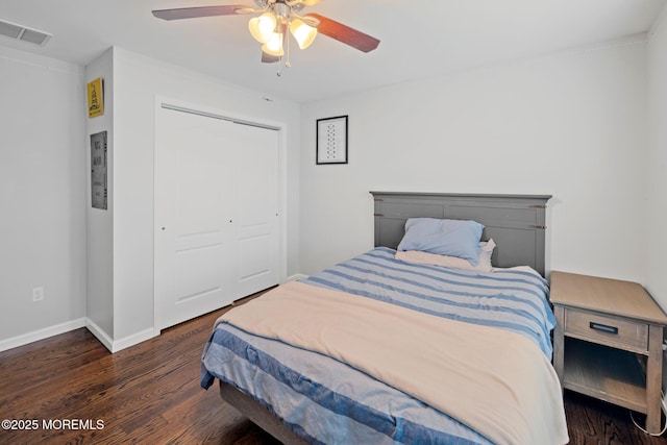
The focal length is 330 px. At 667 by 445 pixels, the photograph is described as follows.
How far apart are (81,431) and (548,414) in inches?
88.4

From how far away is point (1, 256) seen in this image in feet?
8.28

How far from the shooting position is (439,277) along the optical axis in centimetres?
225

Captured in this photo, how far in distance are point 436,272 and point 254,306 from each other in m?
1.32

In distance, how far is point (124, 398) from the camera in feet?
6.53

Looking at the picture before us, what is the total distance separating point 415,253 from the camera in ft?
8.92

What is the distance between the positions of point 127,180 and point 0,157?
92 centimetres

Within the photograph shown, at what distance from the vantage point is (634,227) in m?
2.25

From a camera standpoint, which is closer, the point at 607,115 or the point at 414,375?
the point at 414,375

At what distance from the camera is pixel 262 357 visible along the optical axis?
1.41 m

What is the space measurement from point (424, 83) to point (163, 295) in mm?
3084

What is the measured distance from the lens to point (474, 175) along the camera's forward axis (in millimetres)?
2896

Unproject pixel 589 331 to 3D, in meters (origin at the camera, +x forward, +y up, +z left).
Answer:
(1.88, -0.63, -1.47)

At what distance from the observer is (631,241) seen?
226 cm

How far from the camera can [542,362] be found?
1315 mm

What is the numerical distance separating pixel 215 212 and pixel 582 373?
10.4ft

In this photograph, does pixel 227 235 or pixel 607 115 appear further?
pixel 227 235

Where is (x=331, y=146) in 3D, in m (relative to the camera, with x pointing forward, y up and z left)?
(3.81, 0.89, 0.02)

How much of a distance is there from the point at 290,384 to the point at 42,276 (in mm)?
2688

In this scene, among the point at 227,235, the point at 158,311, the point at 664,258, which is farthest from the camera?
the point at 227,235

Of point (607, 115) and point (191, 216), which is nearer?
point (607, 115)

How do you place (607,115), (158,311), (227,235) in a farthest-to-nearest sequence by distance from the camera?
(227,235) → (158,311) → (607,115)

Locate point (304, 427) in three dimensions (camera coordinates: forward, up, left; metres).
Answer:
(1.21, -0.76, 0.11)
